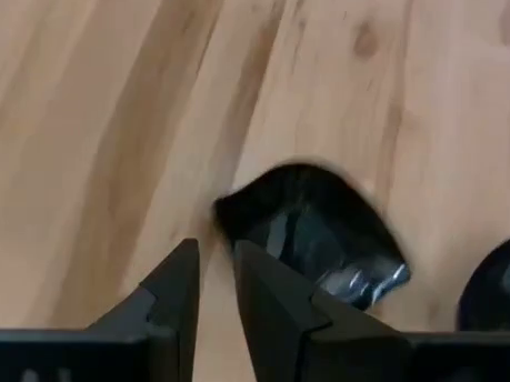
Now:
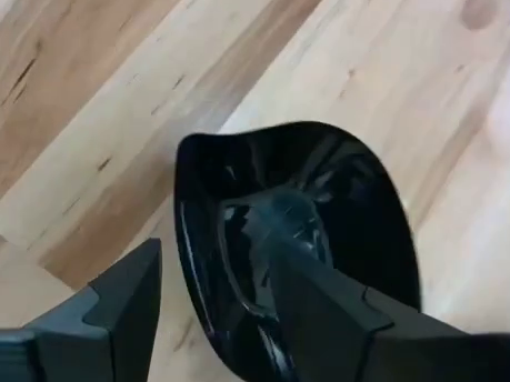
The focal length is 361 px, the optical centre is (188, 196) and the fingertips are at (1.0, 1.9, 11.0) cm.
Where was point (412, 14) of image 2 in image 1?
[324, 64]
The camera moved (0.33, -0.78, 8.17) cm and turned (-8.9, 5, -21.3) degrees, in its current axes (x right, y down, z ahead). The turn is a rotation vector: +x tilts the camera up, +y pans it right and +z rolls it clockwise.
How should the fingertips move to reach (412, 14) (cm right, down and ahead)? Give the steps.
Same point in image 1: (324, 64)
Lens distortion: small
Corrected for the turn = (324, 64) rotated by (8.9, -5, 21.3) degrees = (346, 59)
Shift in x = 346 − 412 = -66 px
Pixels from centre = 346 − 188 = 158 px
Depth = (focal length × move right − pixels from centre × move ahead) / shift = (361 × 0.33 − 158 × 8.17) / (-66) = (119.13 − 1290.86) / (-66) = -1171.73 / (-66) = 17.8 cm
Right of the camera = (x − centre x) × depth / focal length = (412 − 188) × 17.8 / 361 = 11.0 cm
Down from the camera = (y − centre y) × depth / focal length = (14 − 196) × 17.8 / 361 = -9.0 cm
From the fingertips = (right, down, depth) − fingertips = (11.0, -9.0, 17.8) − (1.0, 1.9, 11.0) = (10.0, -10.9, 6.8) cm
Is that point where the fingertips would close? no
